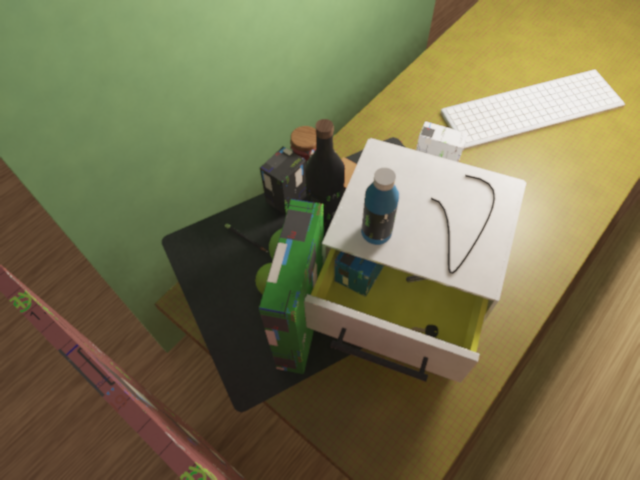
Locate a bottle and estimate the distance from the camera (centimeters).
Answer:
(325,174), 92.9 centimeters

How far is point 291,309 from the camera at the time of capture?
0.71m

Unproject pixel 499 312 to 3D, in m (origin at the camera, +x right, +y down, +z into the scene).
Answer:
(0.352, 0.142, 1.008)

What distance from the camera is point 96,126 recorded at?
1053 mm

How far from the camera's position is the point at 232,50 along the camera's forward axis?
4.087 feet

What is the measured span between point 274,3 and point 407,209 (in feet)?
2.39

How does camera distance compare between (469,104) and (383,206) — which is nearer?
(383,206)

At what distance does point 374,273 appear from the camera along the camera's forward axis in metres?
0.86

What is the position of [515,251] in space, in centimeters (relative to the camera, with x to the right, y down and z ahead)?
(40.9, 2.4, 107.6)

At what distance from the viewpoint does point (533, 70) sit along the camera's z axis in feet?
4.44

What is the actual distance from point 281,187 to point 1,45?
0.53 m

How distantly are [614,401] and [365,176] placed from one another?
491 mm

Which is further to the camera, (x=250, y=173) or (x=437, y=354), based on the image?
(x=250, y=173)

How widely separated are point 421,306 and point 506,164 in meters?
0.50

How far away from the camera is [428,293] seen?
892mm

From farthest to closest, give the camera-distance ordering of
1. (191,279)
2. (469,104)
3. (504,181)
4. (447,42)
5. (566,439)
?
(447,42)
(469,104)
(191,279)
(504,181)
(566,439)

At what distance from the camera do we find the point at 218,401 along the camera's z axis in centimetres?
177.8

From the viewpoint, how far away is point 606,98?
127.3 cm
